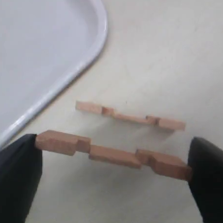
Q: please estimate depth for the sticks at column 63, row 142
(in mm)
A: 113 millimetres
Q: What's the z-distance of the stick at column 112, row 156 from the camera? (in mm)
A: 120 millimetres
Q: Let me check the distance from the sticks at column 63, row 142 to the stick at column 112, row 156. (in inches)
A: 1.0 inches
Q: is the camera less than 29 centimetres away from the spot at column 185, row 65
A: yes
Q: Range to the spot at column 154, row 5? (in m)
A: 0.181 metres
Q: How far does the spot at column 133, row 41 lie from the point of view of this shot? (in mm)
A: 183 millimetres
